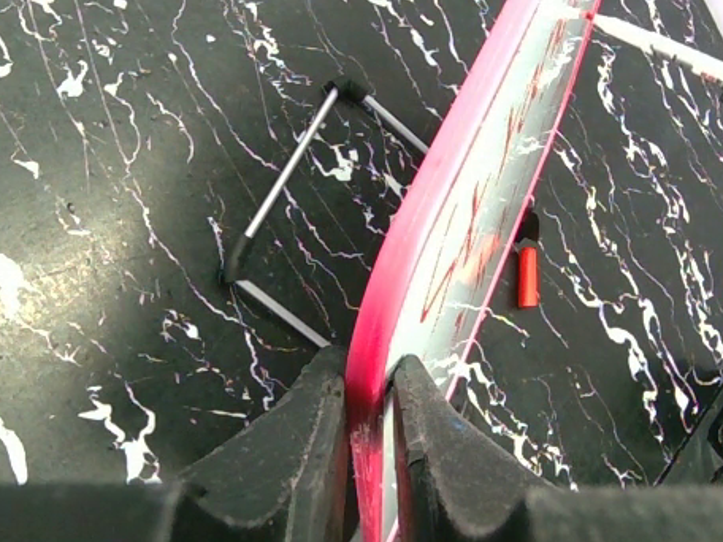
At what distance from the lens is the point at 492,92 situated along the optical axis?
0.414ft

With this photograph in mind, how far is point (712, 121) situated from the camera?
66.2 cm

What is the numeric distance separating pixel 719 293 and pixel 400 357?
56.9 centimetres

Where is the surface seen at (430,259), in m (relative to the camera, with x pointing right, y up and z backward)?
(0.013, 0.002, -0.125)

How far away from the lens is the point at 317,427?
0.10 meters

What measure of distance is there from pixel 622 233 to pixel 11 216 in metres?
0.43

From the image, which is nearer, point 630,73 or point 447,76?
point 447,76

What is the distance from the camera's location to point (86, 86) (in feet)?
1.10

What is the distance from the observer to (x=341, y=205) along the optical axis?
15.84 inches

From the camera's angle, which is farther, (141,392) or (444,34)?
(444,34)

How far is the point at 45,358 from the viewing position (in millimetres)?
300

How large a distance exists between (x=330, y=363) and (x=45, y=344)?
0.21 metres

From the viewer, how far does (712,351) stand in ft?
1.90

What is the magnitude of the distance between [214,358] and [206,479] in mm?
268

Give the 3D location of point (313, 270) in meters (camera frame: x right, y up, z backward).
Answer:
(-0.026, 0.000, -0.383)

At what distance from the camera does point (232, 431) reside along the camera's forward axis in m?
0.34

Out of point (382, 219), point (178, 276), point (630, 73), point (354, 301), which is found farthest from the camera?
point (630, 73)

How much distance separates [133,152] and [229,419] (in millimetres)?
139

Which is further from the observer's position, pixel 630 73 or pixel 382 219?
pixel 630 73

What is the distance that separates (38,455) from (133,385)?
0.05m

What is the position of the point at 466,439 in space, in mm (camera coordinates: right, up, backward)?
(14, -23, -93)

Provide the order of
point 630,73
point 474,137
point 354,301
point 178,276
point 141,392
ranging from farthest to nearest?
1. point 630,73
2. point 354,301
3. point 178,276
4. point 141,392
5. point 474,137

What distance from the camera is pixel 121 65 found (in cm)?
34.7
